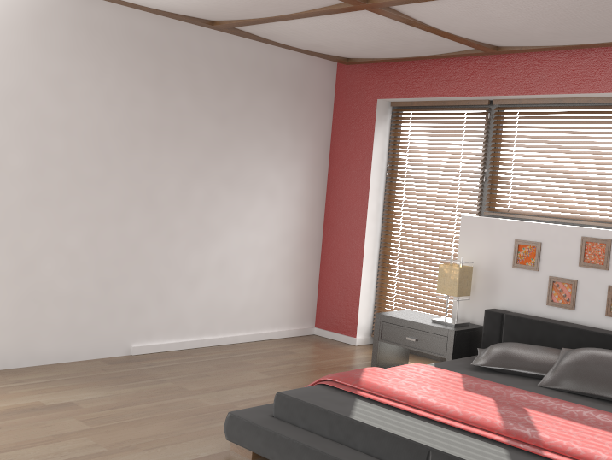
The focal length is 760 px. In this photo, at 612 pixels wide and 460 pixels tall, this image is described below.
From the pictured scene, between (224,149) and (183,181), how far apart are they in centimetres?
46

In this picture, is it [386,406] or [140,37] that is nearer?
[386,406]

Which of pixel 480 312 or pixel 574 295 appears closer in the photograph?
pixel 574 295

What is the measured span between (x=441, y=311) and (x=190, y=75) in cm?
269

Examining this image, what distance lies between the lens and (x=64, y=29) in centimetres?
489

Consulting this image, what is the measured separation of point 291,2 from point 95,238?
6.92 feet

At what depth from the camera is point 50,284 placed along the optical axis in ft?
16.4

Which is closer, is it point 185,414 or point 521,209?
point 185,414

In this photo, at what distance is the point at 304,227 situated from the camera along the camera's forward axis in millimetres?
6617

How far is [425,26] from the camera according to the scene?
15.3ft

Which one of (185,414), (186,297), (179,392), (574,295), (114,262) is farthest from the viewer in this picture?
(186,297)

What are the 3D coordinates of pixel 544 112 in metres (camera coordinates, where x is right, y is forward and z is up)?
(1.74, 5.50, 0.86)

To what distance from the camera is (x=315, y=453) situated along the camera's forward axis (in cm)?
328

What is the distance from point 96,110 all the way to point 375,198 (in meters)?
2.49

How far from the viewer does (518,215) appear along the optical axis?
5.65 meters

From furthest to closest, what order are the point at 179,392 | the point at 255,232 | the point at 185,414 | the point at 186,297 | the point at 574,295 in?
the point at 255,232
the point at 186,297
the point at 574,295
the point at 179,392
the point at 185,414

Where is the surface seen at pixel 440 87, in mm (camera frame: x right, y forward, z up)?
(1059, 5920, 1117)

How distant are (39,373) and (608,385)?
339cm

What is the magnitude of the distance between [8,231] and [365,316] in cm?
306

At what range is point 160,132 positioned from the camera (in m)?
5.48

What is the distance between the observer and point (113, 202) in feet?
17.3

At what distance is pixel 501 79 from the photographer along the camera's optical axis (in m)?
5.54

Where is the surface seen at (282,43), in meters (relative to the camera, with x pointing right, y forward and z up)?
(-0.18, 5.65, 1.39)
